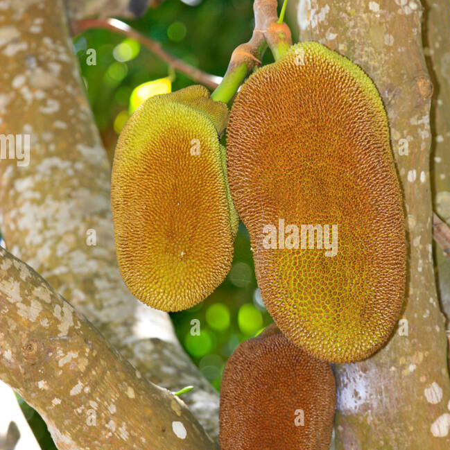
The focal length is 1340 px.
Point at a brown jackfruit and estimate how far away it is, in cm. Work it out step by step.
Position in the image: (325, 196)
Endpoints: (293, 46), (348, 358)
Size in pixels = sqrt((348 - 293)**2 + (358 - 46)**2) = 317 px
Real size ~ 37.1 cm
Depth = focal length * real size / size in pixels = 1340 * 37.1 / 317 = 156.8 cm
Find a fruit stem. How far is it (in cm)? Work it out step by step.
Position in the image: (240, 66)
Endpoints: (218, 99), (262, 33)
Size in pixels = sqrt((262 - 218)**2 + (99 - 33)**2) = 79 px
Real size ~ 10.0 cm
Depth = focal length * real size / size in pixels = 1340 * 10.0 / 79 = 169.6 cm
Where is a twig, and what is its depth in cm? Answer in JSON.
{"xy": [261, 8], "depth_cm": 169.2}
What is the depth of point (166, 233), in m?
1.62
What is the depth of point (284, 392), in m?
1.76
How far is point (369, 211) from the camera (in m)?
1.57
